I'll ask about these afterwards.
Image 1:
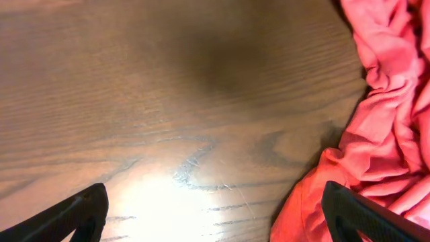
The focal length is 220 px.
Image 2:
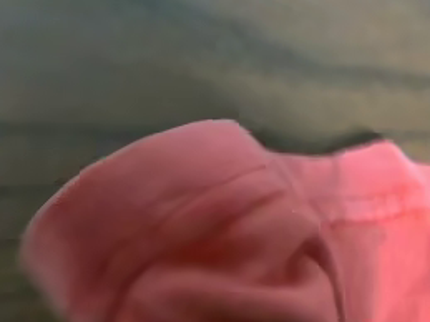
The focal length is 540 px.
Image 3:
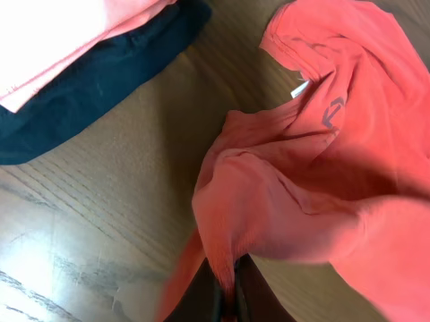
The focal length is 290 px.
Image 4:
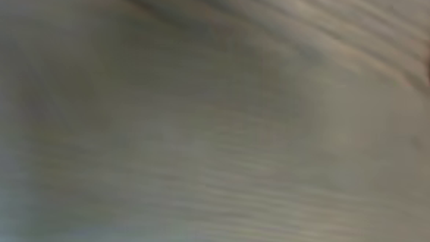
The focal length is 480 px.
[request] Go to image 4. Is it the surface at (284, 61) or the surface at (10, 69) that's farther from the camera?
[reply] The surface at (284, 61)
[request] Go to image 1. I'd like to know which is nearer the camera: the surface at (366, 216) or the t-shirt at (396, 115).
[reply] The surface at (366, 216)
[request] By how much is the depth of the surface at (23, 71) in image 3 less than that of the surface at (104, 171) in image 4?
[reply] 8.3 centimetres
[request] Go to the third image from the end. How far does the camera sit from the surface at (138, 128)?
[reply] 13.2 centimetres
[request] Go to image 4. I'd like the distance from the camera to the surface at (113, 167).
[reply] 24.8 centimetres
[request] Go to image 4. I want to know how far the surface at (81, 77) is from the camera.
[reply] 25.1 centimetres
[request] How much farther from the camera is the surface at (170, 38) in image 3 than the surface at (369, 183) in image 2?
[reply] 14.7 centimetres
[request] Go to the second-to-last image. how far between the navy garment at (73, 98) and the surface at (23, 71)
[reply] 8.3 centimetres
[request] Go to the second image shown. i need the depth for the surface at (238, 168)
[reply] 12.0 centimetres
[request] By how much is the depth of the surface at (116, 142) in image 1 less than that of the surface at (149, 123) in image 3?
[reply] 5.6 centimetres
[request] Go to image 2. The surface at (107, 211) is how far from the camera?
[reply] 11.6 centimetres
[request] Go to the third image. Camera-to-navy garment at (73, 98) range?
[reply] 24.6 centimetres
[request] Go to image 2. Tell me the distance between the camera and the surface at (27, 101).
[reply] 13.0 centimetres
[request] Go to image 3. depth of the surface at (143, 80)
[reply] 28.0 centimetres
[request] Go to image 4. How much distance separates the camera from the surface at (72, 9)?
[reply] 25.5 centimetres
